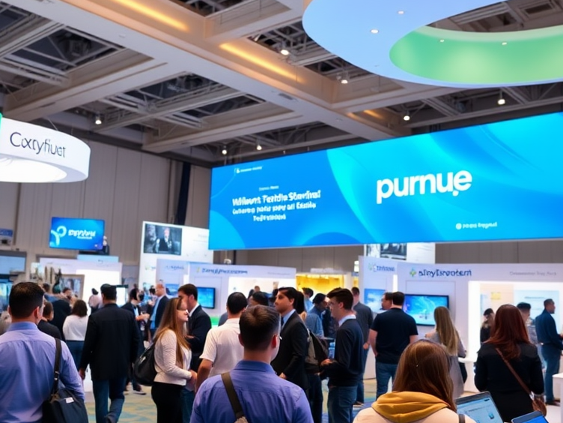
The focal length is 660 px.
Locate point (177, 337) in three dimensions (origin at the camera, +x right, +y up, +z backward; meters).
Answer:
(-0.69, -0.84, -4.37)

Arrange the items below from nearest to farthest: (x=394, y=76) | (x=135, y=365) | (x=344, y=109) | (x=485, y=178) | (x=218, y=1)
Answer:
(x=135, y=365), (x=394, y=76), (x=485, y=178), (x=218, y=1), (x=344, y=109)

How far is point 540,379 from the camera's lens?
3.92 metres

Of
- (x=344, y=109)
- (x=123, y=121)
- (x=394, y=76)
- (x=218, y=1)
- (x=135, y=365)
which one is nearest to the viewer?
(x=135, y=365)

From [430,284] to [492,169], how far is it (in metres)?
2.94

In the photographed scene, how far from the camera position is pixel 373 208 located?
963 cm

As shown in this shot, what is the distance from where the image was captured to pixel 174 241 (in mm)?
17937

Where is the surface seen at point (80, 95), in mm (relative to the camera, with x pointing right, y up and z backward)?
(-4249, 2443, -13794)

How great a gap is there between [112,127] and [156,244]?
3.27 metres

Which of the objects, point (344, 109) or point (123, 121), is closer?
point (344, 109)

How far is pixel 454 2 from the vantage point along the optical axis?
415 cm

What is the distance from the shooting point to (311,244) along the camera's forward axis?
10261mm

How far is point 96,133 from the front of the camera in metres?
17.7

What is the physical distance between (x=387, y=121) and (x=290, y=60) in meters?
4.69

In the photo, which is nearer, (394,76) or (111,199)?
(394,76)

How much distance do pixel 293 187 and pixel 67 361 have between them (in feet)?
25.7

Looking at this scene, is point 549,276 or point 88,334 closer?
point 88,334

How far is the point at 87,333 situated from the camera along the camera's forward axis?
17.2 feet

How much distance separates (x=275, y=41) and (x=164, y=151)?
7711 millimetres

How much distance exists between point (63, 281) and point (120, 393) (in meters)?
9.45

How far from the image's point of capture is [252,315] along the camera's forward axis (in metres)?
2.26

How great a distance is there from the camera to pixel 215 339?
13.7 ft

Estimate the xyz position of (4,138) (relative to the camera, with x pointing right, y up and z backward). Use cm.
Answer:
(-302, 80, -709)
